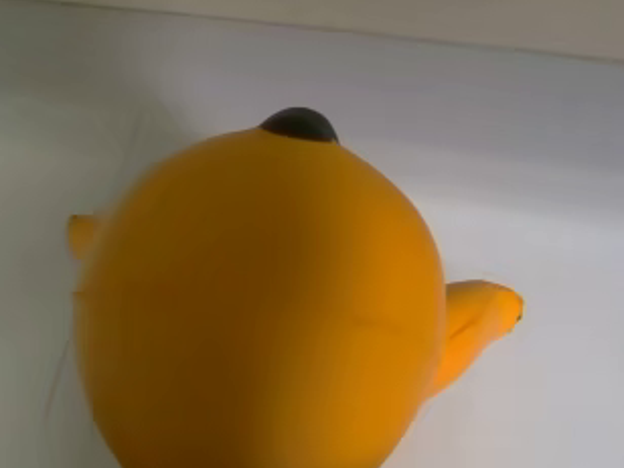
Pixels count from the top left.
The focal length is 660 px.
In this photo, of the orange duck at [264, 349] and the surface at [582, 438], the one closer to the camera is the orange duck at [264, 349].
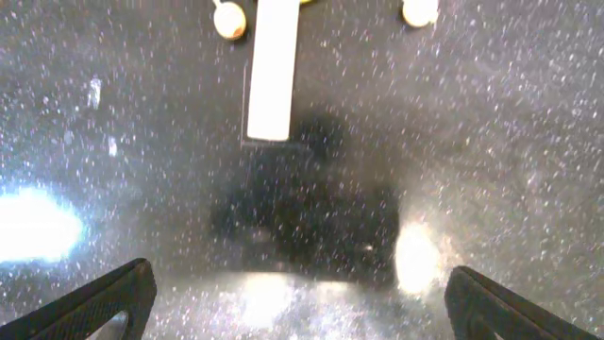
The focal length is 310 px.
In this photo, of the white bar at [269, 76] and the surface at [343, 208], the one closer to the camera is the white bar at [269, 76].
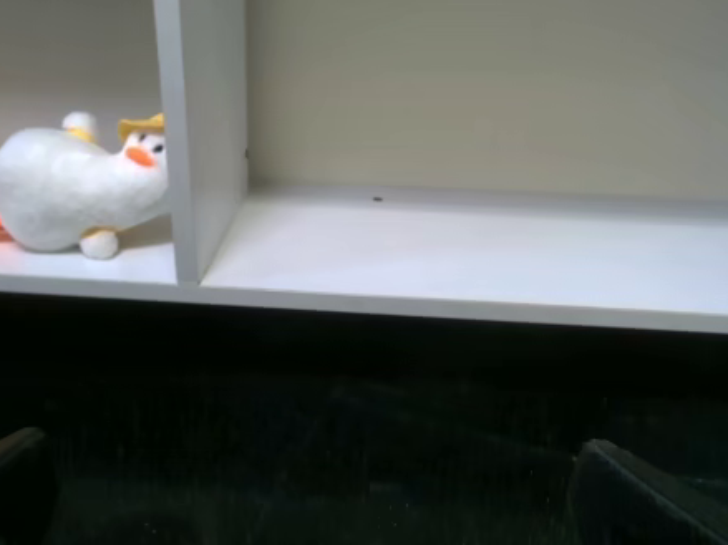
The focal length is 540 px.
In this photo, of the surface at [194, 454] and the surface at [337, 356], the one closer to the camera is the surface at [194, 454].
